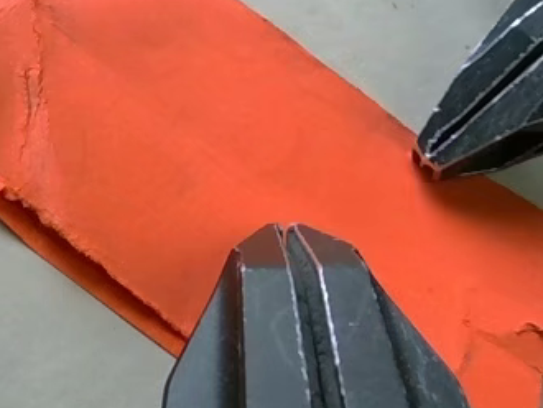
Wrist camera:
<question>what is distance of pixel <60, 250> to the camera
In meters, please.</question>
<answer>0.095 meters</answer>
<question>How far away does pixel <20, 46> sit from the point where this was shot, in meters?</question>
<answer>0.104 meters</answer>
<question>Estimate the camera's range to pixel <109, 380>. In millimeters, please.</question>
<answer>90 millimeters</answer>
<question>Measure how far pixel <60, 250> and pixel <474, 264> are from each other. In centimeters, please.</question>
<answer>7.8 centimeters</answer>
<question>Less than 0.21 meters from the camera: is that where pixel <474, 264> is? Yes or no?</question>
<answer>yes</answer>
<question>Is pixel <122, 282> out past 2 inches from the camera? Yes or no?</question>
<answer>yes</answer>
